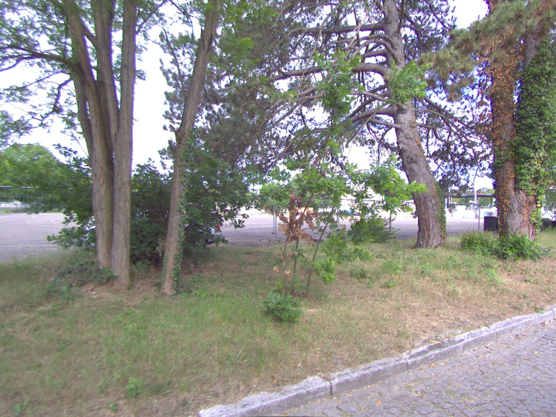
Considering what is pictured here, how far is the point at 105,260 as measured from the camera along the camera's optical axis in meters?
5.24

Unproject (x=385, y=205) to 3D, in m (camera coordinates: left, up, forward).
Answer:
(-1.49, 0.04, 4.73)

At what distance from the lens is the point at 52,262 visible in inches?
240

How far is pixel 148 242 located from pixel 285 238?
11.4 ft

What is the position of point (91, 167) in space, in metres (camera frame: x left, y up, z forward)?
(2.85, 0.60, 5.30)

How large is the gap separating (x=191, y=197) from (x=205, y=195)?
61 cm

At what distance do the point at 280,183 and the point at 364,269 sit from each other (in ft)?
10.6

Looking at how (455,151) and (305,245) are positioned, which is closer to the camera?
(305,245)

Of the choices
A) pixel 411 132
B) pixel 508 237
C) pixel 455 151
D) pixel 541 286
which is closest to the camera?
pixel 541 286

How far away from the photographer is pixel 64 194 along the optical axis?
247 inches

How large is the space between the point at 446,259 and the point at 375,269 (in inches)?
61.4

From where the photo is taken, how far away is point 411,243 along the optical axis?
36.7 feet

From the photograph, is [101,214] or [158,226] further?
[158,226]

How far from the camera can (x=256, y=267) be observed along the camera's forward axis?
24.6 feet

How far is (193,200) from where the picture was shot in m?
6.46

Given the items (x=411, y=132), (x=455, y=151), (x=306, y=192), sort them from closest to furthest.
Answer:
(x=306, y=192) < (x=411, y=132) < (x=455, y=151)

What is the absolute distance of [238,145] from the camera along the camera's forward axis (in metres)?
8.00

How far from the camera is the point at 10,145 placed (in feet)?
26.5

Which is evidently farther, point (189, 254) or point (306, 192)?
point (189, 254)

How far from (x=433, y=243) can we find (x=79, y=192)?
9.33 metres

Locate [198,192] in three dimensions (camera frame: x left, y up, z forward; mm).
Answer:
(1590, 307, 6904)

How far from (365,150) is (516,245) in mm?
9982

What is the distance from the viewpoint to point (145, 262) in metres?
6.92
